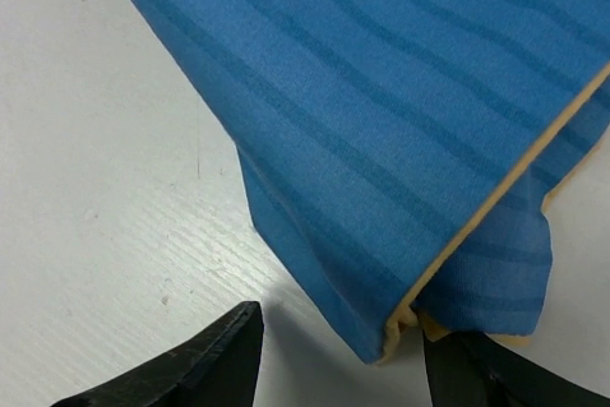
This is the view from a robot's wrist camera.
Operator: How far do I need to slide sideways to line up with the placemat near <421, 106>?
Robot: right: 21 millimeters
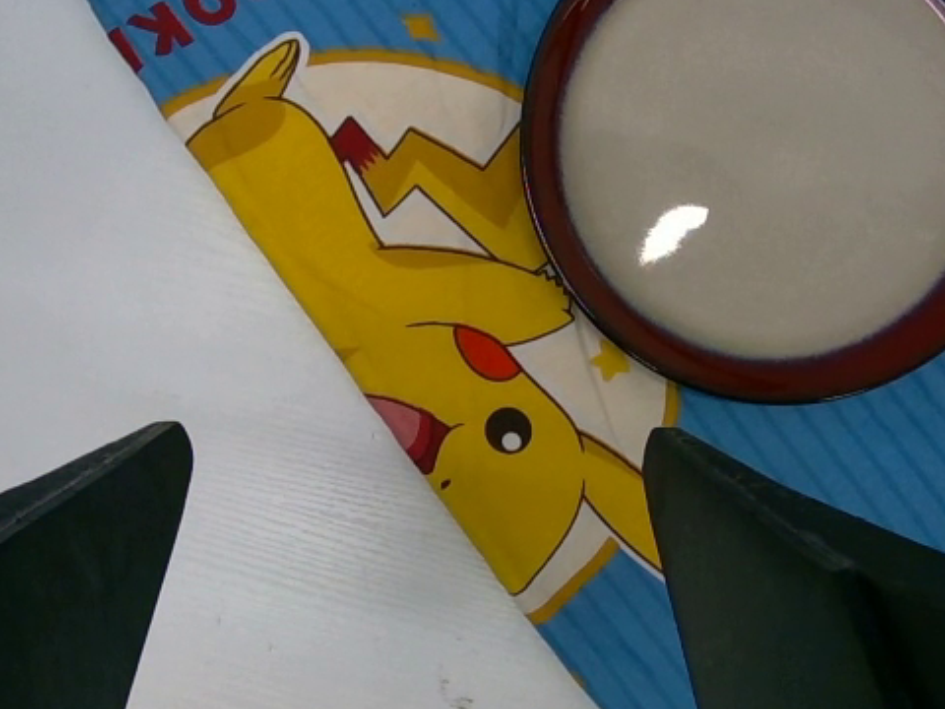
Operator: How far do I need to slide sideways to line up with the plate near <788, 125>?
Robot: right: 141 millimeters
